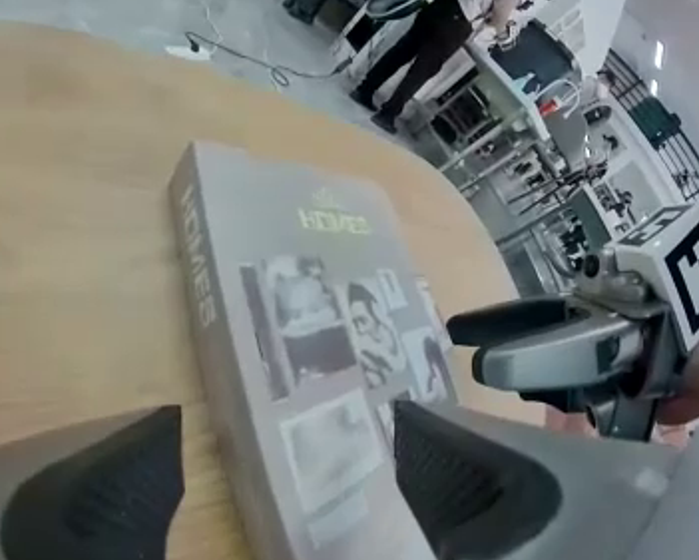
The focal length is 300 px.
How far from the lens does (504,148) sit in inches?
78.95

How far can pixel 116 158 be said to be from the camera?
0.135 m

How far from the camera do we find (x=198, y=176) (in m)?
0.132

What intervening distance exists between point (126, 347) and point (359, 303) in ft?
0.407

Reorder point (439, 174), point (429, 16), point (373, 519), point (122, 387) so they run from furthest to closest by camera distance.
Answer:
1. point (429, 16)
2. point (439, 174)
3. point (373, 519)
4. point (122, 387)

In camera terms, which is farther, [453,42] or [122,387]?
[453,42]

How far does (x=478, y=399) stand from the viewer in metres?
0.303

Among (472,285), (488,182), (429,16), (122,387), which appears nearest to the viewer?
(122,387)

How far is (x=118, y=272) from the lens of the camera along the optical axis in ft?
0.390

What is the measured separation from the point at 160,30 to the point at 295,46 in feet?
3.376

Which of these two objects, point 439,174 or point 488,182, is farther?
point 488,182

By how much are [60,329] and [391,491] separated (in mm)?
174

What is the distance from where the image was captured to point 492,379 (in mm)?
134

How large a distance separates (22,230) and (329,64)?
7.522 feet

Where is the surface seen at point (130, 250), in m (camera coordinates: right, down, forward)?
(-0.110, -0.014, 0.127)

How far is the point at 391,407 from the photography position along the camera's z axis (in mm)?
162

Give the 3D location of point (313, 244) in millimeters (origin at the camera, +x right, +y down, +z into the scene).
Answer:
(-20, -20, 170)

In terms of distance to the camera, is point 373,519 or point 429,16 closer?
point 373,519

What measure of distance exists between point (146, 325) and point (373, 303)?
0.127m

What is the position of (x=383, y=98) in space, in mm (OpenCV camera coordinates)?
(302, -1363, 2100)

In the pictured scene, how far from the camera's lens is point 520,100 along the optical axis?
1.404 metres

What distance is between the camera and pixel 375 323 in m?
0.180

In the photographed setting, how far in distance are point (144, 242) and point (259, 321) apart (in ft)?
0.257
